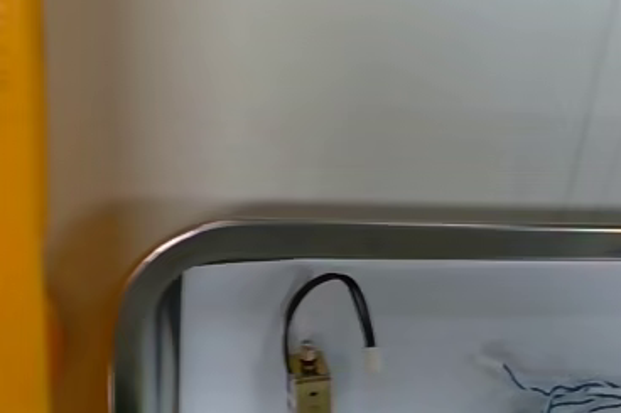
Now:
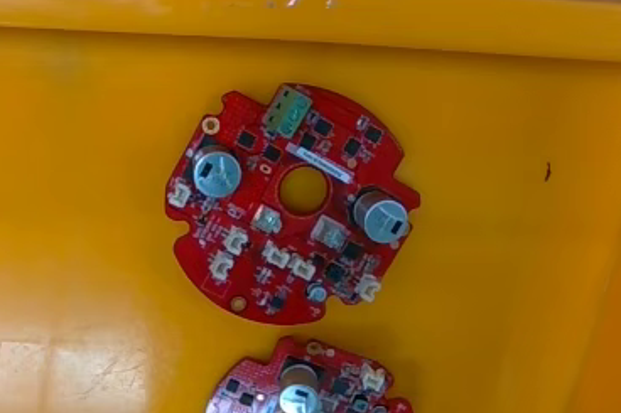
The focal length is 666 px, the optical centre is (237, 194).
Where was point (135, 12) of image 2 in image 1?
out of view
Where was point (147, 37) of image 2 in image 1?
out of view
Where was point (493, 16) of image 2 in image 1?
out of view
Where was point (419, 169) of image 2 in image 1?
out of view
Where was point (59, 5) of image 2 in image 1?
out of view
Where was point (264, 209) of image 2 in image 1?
out of view
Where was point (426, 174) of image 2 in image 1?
out of view
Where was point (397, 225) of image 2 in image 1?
out of view
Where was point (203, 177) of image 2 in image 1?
out of view
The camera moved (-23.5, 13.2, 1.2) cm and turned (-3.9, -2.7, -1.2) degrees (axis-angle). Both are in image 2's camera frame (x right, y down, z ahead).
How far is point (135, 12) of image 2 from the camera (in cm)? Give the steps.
Match in image 1: out of view, so can't triangulate
Depth by eye ≈ 16.4 cm
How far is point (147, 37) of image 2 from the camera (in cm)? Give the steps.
Match in image 1: out of view, so can't triangulate
Depth by eye ≈ 22.8 cm
